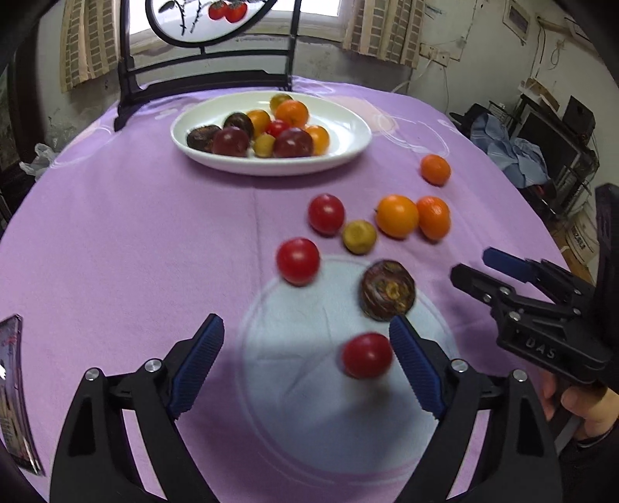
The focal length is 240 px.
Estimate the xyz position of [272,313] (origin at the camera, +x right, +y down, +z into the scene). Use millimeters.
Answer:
(-22, 38, 149)

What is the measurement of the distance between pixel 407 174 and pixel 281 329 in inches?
9.90

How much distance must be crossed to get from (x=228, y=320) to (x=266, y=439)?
77 mm

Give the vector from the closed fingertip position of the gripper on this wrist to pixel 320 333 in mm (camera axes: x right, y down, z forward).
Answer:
(9, 15, 15)

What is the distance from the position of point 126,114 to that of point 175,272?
0.428 m

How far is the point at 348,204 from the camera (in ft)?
0.731

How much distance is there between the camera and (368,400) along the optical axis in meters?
0.121

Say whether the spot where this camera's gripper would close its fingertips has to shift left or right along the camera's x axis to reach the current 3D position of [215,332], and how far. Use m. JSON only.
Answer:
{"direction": "left", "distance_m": 0.042}

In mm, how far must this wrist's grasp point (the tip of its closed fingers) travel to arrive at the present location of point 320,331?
23

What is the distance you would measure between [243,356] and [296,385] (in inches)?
1.42

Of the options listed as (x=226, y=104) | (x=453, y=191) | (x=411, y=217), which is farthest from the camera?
(x=226, y=104)

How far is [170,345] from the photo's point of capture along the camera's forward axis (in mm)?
124

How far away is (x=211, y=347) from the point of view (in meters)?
0.096

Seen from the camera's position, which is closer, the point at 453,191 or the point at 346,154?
the point at 346,154

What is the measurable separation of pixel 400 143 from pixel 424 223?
7.96 inches

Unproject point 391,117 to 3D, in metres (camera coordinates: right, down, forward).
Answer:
(0.167, -0.267, 0.386)

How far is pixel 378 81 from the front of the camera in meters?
0.885

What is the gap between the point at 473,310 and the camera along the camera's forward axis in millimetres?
167

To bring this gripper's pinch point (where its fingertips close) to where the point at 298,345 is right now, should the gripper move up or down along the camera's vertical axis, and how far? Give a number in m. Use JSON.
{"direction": "down", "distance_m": 0.021}

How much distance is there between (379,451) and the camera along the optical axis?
100 millimetres

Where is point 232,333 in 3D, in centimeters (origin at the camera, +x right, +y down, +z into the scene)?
(-4.5, 4.9, 13.7)

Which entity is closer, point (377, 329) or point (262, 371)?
point (262, 371)

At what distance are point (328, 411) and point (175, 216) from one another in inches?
7.54

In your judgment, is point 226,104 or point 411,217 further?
point 226,104

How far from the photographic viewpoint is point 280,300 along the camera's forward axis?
0.510 ft

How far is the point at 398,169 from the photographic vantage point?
0.925ft

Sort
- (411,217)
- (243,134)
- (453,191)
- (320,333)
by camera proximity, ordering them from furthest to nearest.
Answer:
(453,191)
(243,134)
(411,217)
(320,333)
